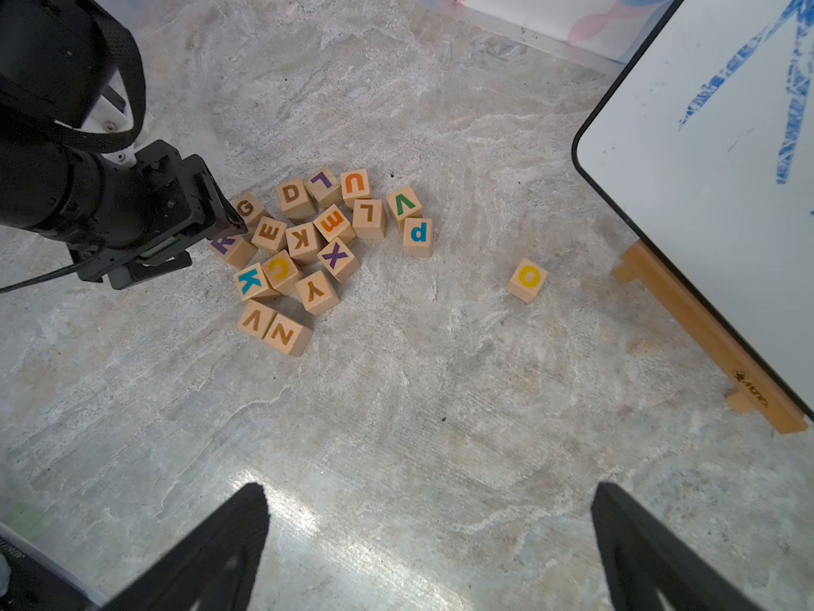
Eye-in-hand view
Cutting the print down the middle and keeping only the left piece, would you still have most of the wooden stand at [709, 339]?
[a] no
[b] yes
a
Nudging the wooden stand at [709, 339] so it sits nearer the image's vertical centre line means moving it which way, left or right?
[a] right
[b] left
b
